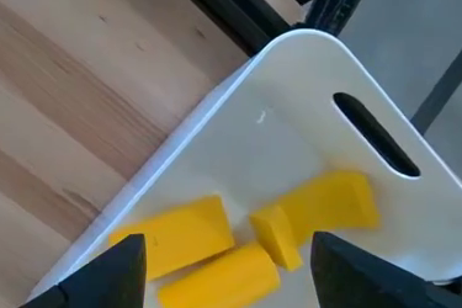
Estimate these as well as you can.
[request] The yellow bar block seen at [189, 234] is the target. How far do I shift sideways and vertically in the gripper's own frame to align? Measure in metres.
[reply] The in-plane displacement from the gripper axis to the yellow bar block seen at [189, 234] amounts to 0.013 m to the left and 0.046 m down.
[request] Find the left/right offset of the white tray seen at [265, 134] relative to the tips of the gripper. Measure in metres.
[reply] The off-center distance of the white tray seen at [265, 134] from the gripper centerline is 0.031 m to the right.
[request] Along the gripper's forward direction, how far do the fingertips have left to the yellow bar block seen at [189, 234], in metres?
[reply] Depth-wise, along the approach, the yellow bar block seen at [189, 234] lies in front of the fingers by 0.095 m.
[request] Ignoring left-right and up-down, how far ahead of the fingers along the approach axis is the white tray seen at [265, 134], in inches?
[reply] Along the tool axis, the white tray seen at [265, 134] sits beyond the tool tip by 5.1 in.
